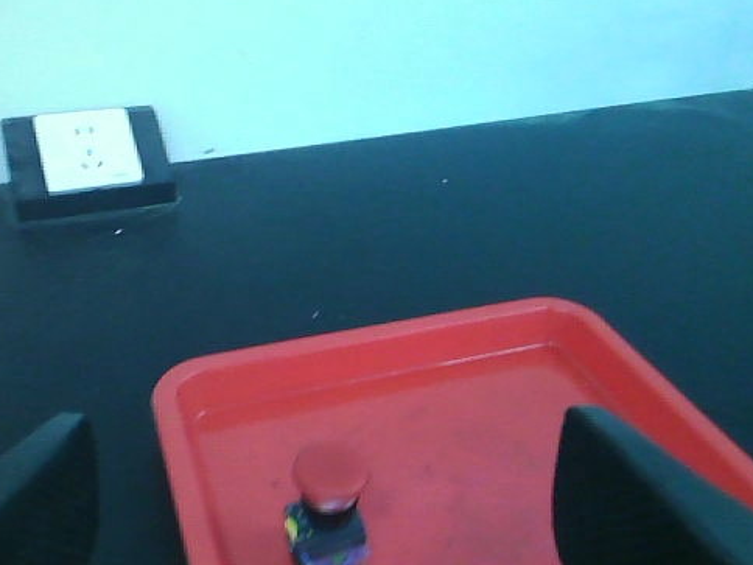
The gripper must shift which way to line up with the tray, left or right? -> Right, as far as I can tell.
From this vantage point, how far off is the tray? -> Roughly 533 mm.
